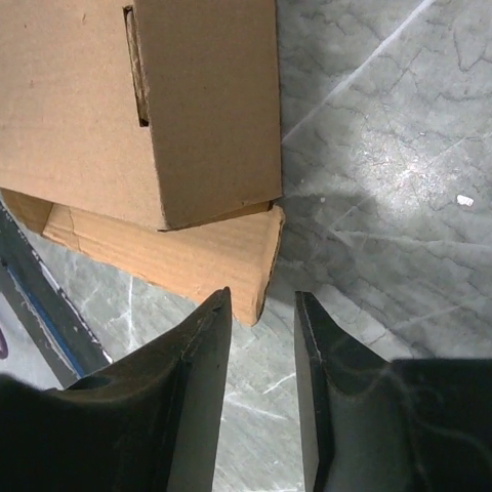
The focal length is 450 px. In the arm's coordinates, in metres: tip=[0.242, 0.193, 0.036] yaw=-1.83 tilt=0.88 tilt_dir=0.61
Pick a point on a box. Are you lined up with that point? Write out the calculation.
Box: at (117, 92)
Where the gripper would land if lowered straight down: (312, 276)
Error right in the image: about -0.029 m
Error up in the image: about 0.066 m
Image right, in the arm's axes = (cos(yaw), sin(yaw)) = (cos(-1.83), sin(-1.83)) = (-0.256, -0.967)
Image up, in the arm's axes = (-sin(yaw), cos(yaw)) = (0.967, -0.256)
Move = error right * image right + error up * image up = -0.029 * (-0.256, -0.967) + 0.066 * (0.967, -0.256) = (0.071, 0.011) m
Target = tip + move = (0.242, 0.193) + (0.071, 0.011) = (0.313, 0.204) m
Length of the move = sqrt(0.071^2 + 0.011^2) = 0.072 m
Lined up (within 0.02 m)? 0.072 >= 0.02, so no
